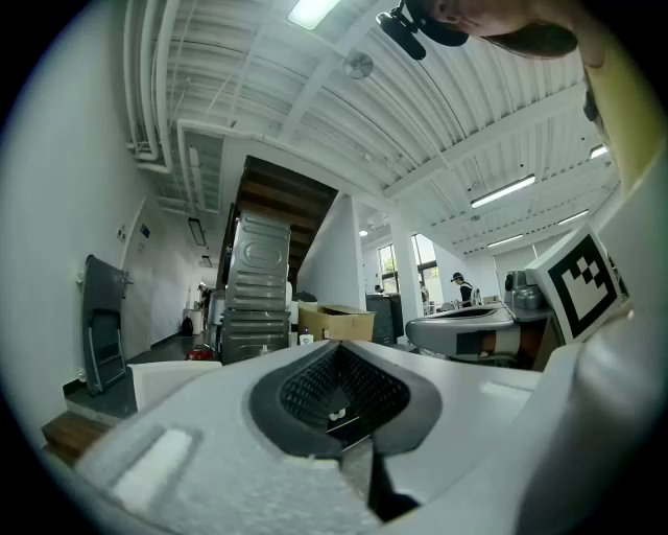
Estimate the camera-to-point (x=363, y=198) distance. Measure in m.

2.1 m

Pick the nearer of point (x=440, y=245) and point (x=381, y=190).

point (x=381, y=190)

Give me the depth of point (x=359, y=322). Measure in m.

1.3 m

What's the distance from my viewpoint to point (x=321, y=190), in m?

2.1 m

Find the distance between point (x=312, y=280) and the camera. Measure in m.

2.6 m

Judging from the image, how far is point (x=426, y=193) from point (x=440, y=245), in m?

2.1 m

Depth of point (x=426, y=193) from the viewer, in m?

2.3 m

